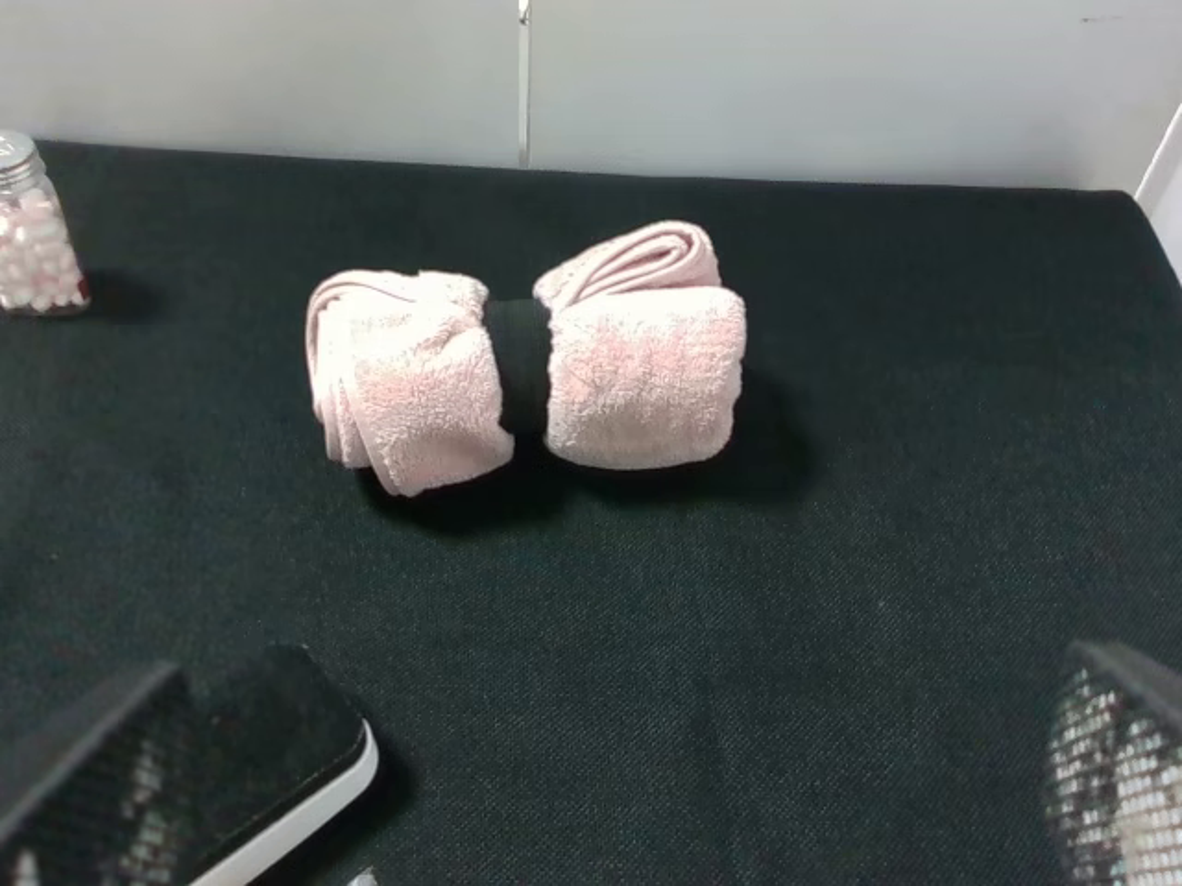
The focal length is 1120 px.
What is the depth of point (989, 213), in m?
0.661
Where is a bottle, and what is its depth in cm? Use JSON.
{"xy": [32, 229], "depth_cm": 51.9}
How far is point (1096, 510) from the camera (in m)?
0.507
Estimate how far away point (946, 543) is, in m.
0.487
